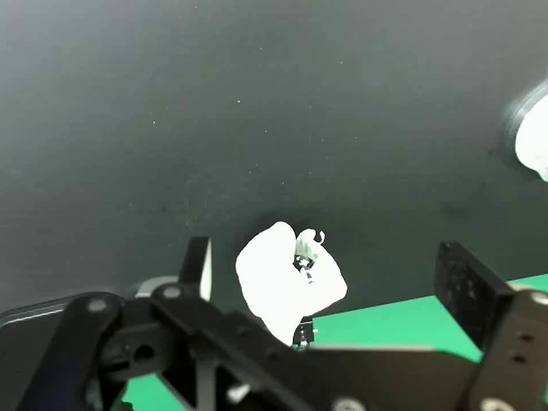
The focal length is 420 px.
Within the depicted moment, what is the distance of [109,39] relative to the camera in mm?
502

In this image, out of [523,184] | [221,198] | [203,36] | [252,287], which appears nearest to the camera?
[203,36]

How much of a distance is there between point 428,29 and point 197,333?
1.880 ft

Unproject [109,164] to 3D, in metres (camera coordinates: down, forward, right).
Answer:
(-0.061, 0.599, -0.241)

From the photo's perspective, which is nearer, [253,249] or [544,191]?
[253,249]

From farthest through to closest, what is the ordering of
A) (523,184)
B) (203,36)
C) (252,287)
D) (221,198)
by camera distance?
1. (523,184)
2. (221,198)
3. (252,287)
4. (203,36)

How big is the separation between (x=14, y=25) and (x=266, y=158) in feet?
1.186

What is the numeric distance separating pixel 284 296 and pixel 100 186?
32.0cm

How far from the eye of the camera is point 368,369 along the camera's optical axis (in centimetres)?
9.1

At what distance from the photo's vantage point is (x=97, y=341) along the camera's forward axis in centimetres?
9.1

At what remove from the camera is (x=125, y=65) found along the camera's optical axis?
52.2cm

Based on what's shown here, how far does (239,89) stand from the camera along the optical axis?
563 mm

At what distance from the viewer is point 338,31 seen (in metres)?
0.540

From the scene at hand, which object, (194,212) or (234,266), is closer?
(194,212)

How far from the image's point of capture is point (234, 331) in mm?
91

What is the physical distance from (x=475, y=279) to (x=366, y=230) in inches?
24.37

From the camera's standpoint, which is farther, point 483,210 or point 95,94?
point 483,210

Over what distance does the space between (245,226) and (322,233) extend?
0.127m

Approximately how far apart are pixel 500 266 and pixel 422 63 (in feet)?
1.573

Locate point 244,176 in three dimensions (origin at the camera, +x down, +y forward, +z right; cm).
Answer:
(-4.4, 64.5, -4.7)

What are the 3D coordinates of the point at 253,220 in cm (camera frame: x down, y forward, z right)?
(2.4, 69.7, -3.5)

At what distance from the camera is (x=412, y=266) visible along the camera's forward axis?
0.818m

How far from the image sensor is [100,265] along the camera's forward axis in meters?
0.708
